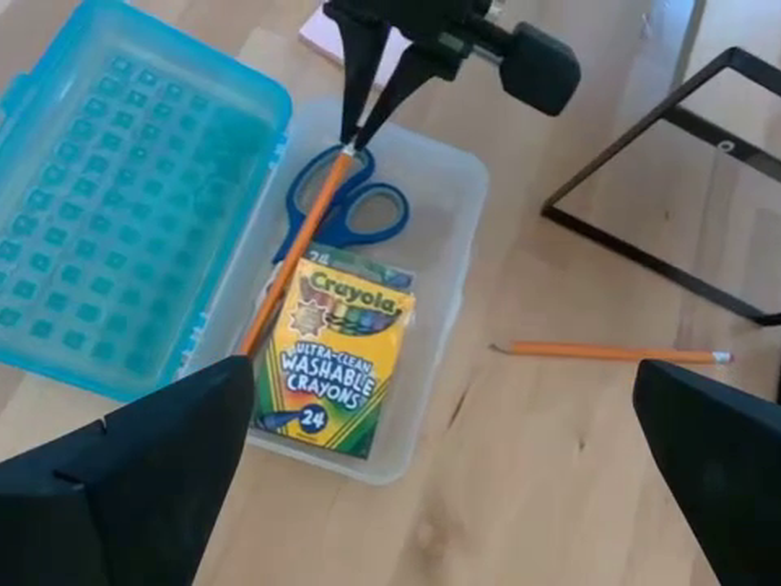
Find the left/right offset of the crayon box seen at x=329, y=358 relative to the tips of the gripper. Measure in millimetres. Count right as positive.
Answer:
-47
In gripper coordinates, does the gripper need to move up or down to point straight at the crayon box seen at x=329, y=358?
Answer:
down
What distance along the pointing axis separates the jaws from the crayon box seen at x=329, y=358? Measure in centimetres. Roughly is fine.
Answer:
17
